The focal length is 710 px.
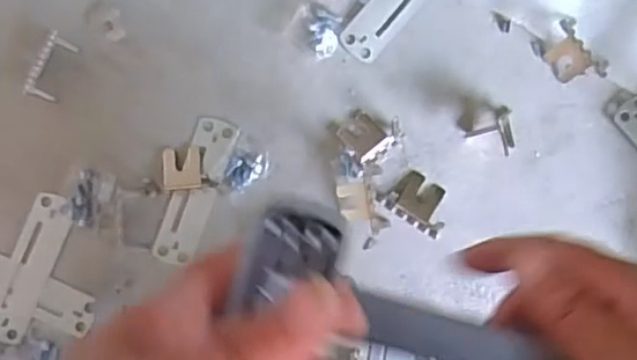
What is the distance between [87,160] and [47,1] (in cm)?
10.5

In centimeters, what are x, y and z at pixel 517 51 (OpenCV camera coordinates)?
(13.0, -8.4, 46.0)

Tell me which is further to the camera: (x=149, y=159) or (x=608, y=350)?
(x=149, y=159)

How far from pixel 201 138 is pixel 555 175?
231mm

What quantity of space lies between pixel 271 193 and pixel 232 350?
0.886 feet

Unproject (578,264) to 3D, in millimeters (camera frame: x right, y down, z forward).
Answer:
(103, 34, 280)

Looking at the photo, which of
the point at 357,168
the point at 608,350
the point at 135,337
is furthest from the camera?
the point at 357,168

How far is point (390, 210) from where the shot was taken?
0.460 metres

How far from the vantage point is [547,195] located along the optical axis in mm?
459

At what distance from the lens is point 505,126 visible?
45.9 centimetres

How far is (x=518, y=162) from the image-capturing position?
0.459m

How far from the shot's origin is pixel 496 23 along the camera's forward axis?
460 mm

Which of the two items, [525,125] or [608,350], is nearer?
[608,350]

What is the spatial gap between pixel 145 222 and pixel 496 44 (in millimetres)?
252

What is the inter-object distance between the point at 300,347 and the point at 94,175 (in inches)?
12.01

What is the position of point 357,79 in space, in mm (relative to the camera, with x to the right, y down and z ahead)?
(26, -65, 461)

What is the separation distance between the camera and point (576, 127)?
459mm

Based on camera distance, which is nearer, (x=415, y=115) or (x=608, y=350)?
(x=608, y=350)

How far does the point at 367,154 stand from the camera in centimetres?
45.4

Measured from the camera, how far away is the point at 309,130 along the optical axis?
46.0 cm

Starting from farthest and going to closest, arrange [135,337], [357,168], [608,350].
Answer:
[357,168], [608,350], [135,337]

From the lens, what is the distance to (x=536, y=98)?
46.0 centimetres

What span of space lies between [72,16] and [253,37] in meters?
0.117
